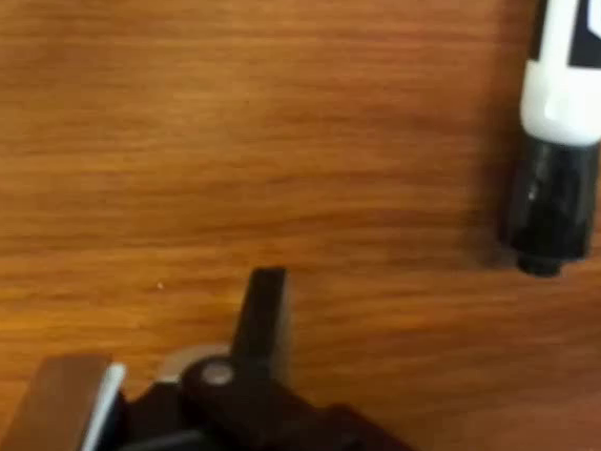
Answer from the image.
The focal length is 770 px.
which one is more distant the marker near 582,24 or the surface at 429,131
The surface at 429,131

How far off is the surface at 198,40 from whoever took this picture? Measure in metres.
0.153 m

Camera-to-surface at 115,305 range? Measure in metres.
0.176 m

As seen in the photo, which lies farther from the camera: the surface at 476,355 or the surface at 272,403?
The surface at 476,355

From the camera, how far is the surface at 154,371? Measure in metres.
0.181 m

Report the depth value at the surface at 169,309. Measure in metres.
0.175 m

